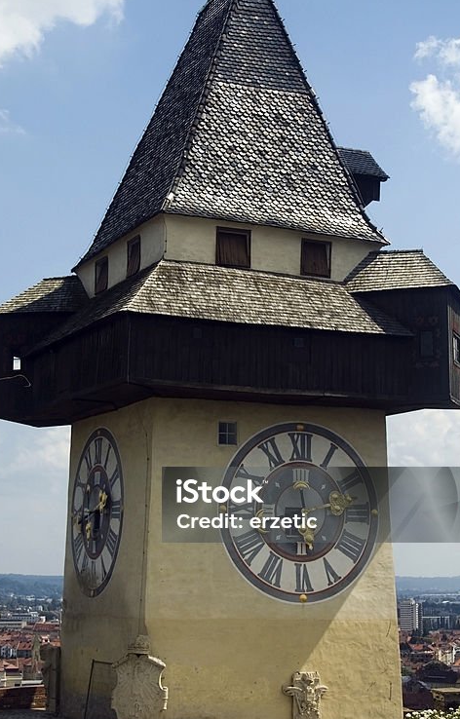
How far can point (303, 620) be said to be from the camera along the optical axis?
23004mm

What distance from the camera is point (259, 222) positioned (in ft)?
81.1

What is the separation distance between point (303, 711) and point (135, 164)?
12204 mm

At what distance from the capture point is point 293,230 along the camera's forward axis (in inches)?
988

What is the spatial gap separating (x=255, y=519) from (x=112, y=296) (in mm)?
5058

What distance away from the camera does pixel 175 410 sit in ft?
76.0

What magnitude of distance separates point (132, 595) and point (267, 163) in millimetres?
8980

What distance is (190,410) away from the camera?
23.2 metres

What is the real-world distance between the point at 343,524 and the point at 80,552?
5.63 metres

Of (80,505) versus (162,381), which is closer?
(162,381)

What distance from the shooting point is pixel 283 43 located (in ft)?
91.6

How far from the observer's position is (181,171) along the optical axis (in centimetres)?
2474

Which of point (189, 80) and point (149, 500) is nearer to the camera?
point (149, 500)

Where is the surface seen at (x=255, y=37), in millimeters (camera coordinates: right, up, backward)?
(554, 6920, -27713)

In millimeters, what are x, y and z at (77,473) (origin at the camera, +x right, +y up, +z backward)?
(-3149, -2343, -26829)

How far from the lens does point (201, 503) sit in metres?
22.8

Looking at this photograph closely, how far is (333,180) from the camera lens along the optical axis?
26.5m

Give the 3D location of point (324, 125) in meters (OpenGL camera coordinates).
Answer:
(1.98, 4.95, -27.25)

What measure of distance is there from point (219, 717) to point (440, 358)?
296 inches

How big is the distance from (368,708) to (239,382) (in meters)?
6.34
